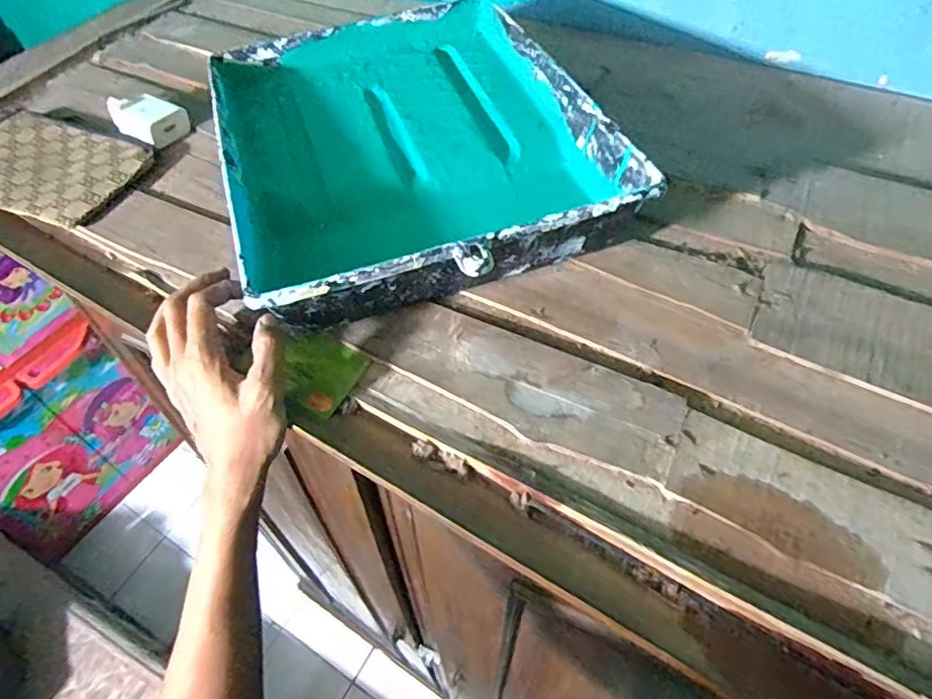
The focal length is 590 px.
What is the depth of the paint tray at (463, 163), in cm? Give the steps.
Endpoints: (239, 278), (661, 171)
Physical size ≈ 37.3 cm
Size in pixels = √((661 − 239)² + (278 − 171)²) = 435 px
Depth = focal length × physical size ÷ size in pixels = 590 × 37.3 ÷ 435 = 50.6 cm
